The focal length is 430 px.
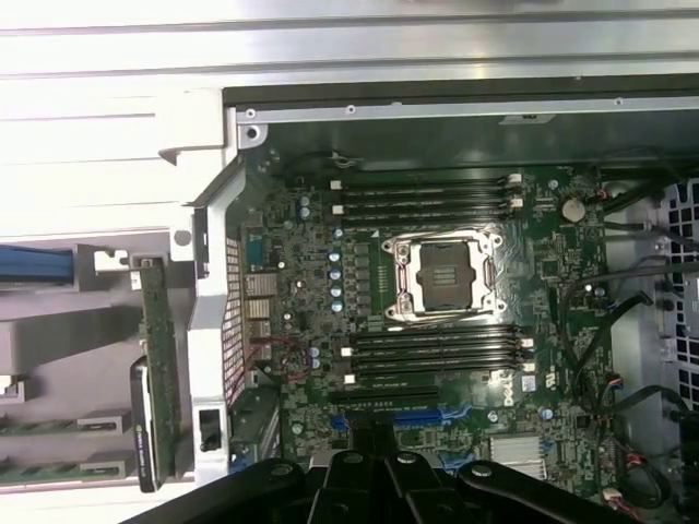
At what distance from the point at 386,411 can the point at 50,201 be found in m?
0.34

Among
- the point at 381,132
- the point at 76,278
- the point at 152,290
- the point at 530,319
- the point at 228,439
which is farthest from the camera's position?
the point at 530,319

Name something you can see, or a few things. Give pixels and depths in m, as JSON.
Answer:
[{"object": "ram", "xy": [54, 425], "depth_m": 0.359}, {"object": "green motherboard", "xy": [546, 263], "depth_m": 0.365}]

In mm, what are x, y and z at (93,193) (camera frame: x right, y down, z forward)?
(-225, -65, 376)

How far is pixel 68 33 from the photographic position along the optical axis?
37.9cm

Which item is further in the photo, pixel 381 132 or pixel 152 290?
pixel 152 290

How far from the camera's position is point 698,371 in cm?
34.7

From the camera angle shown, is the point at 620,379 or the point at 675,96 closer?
the point at 675,96

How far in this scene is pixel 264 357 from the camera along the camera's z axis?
0.34 m

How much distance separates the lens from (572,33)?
0.39 m

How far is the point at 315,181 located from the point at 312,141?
0.363 ft

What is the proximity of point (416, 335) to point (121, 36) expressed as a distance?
1.215ft

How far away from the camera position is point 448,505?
0.274ft

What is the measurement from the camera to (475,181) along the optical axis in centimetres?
36.2

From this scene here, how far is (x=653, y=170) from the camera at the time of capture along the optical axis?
1.221ft

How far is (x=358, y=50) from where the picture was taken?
1.262ft

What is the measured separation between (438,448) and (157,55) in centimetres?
42.2

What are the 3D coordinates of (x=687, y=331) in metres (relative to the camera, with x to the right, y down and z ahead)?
(0.281, 0.053, 0.353)
